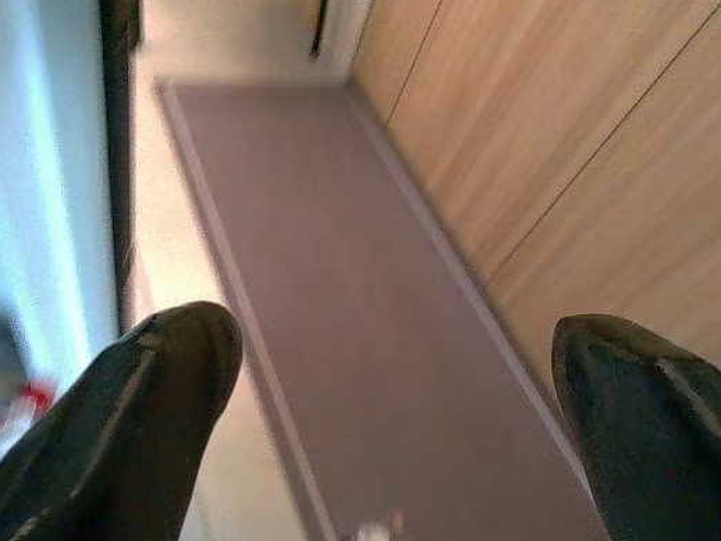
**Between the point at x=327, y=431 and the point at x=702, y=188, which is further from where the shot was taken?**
the point at x=327, y=431

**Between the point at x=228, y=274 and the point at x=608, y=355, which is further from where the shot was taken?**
the point at x=228, y=274

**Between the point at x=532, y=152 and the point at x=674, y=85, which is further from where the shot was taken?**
the point at x=532, y=152

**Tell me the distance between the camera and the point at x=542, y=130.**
0.93 metres

